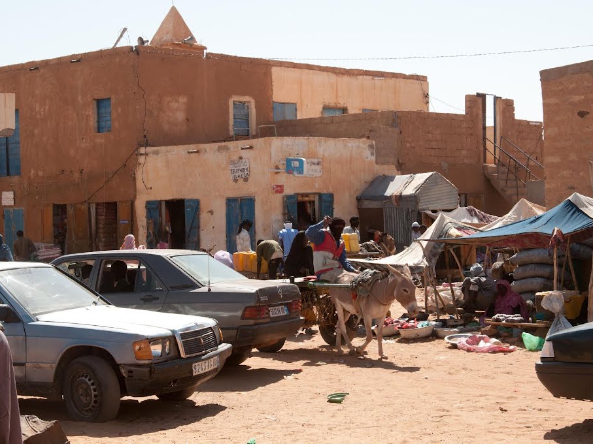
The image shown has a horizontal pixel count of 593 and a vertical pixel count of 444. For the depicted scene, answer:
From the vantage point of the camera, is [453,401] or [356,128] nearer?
[453,401]

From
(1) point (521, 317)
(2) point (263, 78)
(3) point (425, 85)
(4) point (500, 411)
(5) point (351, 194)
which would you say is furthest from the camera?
(3) point (425, 85)

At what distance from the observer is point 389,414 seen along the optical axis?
25.3 feet

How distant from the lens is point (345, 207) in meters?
23.3

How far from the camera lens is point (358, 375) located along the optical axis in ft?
32.7

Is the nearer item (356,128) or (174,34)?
(356,128)

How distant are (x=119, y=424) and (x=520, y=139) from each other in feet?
81.4

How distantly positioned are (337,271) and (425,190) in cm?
1131

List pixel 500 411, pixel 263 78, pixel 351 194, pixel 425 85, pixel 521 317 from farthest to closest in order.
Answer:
pixel 425 85 → pixel 263 78 → pixel 351 194 → pixel 521 317 → pixel 500 411

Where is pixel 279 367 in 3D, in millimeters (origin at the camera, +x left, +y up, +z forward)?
(225, -1937, 10649)

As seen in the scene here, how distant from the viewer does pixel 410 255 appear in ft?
50.2

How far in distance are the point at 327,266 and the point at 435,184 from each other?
11.6 meters

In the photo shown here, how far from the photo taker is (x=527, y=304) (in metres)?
12.4

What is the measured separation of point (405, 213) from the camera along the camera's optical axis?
22356mm

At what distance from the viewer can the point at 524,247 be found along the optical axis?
12.6 metres

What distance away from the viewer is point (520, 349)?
1156cm

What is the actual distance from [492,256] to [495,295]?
6512 millimetres

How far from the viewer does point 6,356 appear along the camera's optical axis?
4.03 meters

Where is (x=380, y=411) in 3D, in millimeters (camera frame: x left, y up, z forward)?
(-816, -1852, 7831)

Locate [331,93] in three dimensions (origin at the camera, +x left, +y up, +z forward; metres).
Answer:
(-1.32, 4.92, 30.58)

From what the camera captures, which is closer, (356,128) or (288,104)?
(356,128)

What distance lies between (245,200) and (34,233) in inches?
382

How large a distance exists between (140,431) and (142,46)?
19.6 m
